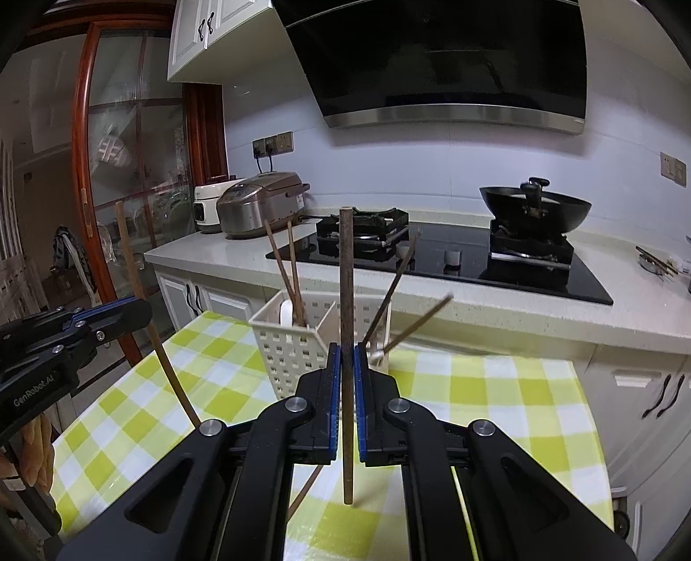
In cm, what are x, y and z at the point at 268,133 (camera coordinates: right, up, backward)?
(-37.3, 70.8, -113.9)

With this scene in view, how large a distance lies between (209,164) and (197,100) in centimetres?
41.3

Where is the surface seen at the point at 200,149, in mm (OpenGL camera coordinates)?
(-811, 741, -1247)

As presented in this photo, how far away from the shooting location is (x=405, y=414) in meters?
0.07

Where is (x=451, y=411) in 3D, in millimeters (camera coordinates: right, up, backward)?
(141, -175, -314)

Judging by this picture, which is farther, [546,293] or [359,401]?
[546,293]

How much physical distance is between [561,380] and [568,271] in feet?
0.87

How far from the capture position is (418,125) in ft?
2.73

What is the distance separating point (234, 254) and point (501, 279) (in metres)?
0.69

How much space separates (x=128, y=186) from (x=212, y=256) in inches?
31.12

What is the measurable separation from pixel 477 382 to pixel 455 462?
1.148 feet

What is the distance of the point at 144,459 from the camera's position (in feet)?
0.77

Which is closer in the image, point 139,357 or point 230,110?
point 139,357

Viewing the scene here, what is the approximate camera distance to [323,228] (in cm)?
74.7

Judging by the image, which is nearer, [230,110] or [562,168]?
[562,168]

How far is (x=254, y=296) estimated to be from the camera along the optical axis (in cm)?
68.7

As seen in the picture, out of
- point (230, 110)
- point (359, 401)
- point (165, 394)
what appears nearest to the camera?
point (359, 401)

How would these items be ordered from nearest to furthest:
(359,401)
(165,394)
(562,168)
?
(359,401) < (165,394) < (562,168)

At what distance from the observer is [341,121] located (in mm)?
868

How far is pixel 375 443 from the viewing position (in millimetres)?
67

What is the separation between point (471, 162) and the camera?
79.9cm

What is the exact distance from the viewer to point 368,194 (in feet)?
3.40

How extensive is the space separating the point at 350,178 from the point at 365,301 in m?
0.84
